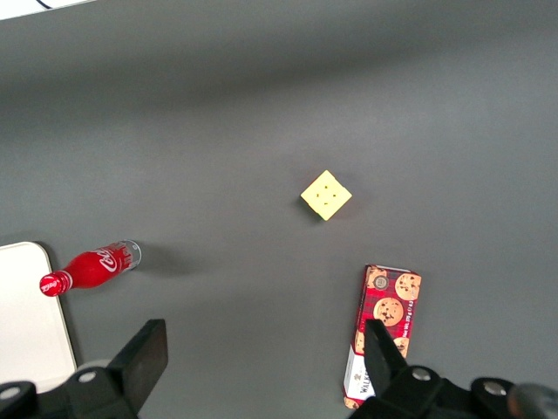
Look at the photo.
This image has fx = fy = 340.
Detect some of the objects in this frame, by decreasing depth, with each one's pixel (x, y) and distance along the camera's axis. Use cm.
1. white tray: [35, 345], 59.3 cm
2. red cookie box: [389, 295], 53.9 cm
3. yellow sponge: [326, 195], 51.4 cm
4. red coca-cola bottle: [91, 269], 45.4 cm

